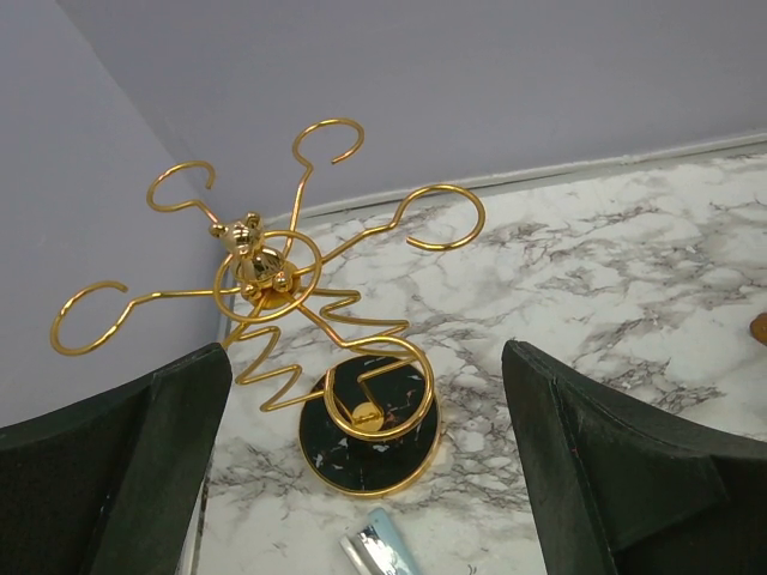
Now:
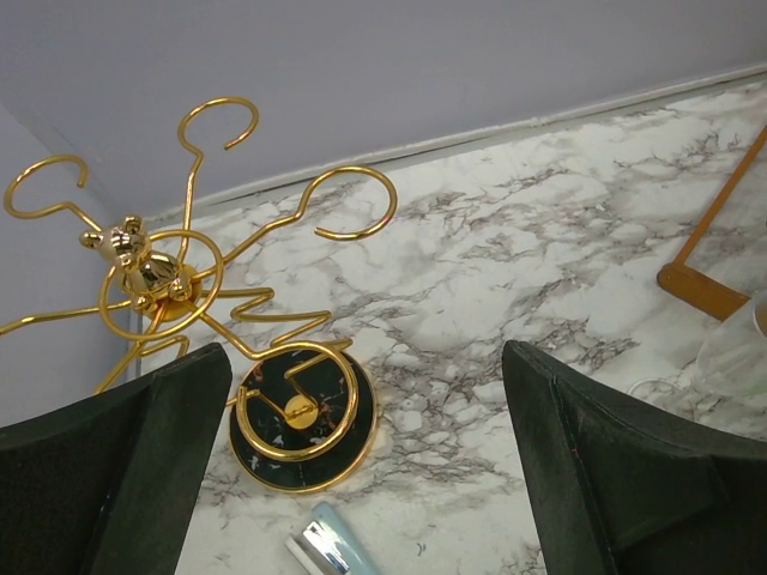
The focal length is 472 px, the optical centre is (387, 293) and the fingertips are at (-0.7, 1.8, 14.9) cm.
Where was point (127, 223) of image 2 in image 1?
[249, 218]
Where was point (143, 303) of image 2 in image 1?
[250, 290]
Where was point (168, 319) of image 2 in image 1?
[268, 307]
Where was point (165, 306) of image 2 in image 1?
[268, 295]
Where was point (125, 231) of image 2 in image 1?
[246, 225]
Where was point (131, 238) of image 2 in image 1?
[249, 232]
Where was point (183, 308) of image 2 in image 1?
[282, 299]
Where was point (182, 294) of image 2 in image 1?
[284, 286]
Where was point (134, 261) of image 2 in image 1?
[250, 252]
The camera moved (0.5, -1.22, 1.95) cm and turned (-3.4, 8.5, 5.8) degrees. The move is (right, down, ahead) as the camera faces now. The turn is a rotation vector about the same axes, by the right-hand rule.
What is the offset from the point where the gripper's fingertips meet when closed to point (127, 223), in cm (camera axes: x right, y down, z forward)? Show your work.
In image 1: (249, 218)
Lens distortion: small
With the camera's turn undone = (249, 218) rotated by (3.4, -8.5, -5.8) degrees = (158, 203)
Shift in x = 158 - 127 = 31 px
Pixels from centre = 158 - 387 = -229 px
Depth = (focal length * move right - pixels from centre * move ahead) / shift = (472 * 0.5 - (-229) * 1.95) / 31 = (236 - (-446.55)) / 31 = 682.55 / 31 = 22.0 cm
Right of the camera: about -12.3 cm
Down from the camera: about -3.3 cm
Offset = (right, down, depth) - fingertips = (-12.3, -3.3, 22.0) - (-0.7, 1.8, 14.9) = (-11.6, -5.1, 7.1) cm
Between the fingers? no
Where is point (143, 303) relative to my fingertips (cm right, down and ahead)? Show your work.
In image 1: (250, 290)
Lens distortion: small, but the point shifts too little to triangulate reliably
Estimated depth: about 23.4 cm
Right of the camera: about -12.3 cm
Down from the camera: about 0.5 cm
Offset = (right, down, depth) - fingertips = (-12.3, 0.5, 23.4) - (-0.7, 1.8, 14.9) = (-11.6, -1.3, 8.5) cm
Between the fingers? no
